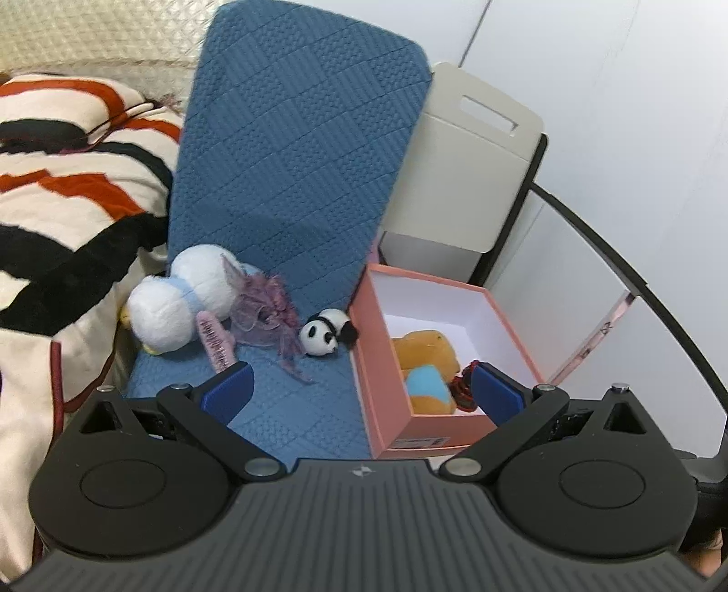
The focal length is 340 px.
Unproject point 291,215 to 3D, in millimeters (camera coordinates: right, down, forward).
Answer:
(-122, -138, 557)

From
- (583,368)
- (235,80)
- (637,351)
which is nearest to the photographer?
(235,80)

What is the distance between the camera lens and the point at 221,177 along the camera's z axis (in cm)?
49.1

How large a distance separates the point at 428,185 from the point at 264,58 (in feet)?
1.233

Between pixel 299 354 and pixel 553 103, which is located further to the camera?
pixel 553 103

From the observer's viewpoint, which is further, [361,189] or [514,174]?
[514,174]

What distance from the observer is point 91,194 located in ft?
1.377

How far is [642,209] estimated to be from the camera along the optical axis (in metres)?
0.517

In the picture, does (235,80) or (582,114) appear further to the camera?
(582,114)

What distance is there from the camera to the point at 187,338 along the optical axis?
0.460m

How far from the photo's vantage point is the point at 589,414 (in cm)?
8.3

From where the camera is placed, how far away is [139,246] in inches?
19.13

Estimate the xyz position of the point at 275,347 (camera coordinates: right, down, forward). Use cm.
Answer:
(-15.2, 8.2, 57.7)

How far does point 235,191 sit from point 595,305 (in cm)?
69.0

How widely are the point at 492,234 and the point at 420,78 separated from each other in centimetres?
39.7

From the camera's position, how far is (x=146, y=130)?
0.686m

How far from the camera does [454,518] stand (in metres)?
0.049

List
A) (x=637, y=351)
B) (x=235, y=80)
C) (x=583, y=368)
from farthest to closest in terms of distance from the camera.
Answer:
1. (x=583, y=368)
2. (x=637, y=351)
3. (x=235, y=80)

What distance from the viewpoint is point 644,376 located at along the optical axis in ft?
1.600

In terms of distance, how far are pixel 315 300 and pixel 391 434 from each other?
31.0cm

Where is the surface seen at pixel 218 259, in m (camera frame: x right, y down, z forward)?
(-0.234, -0.063, 0.521)

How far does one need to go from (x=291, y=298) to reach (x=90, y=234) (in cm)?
38.8

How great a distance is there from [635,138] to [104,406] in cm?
85.9
